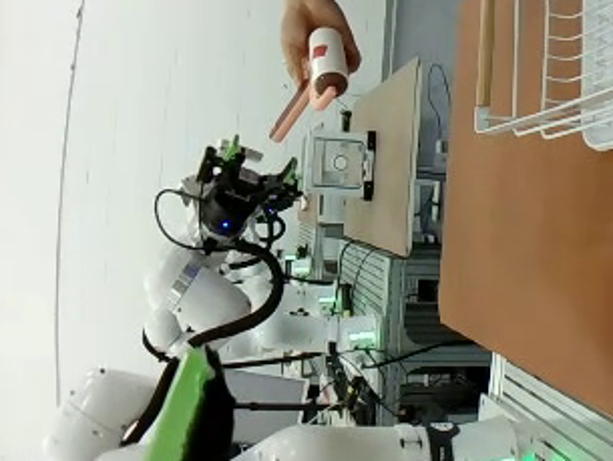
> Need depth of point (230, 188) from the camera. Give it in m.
Somewhere near 1.09 m.
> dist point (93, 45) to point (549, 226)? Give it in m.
Best guess: 3.39 m.
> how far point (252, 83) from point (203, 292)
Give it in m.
That's roughly 2.91 m.
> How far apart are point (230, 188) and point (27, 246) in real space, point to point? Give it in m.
My estimate is 2.96 m.
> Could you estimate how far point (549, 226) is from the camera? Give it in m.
Roughly 0.86 m.
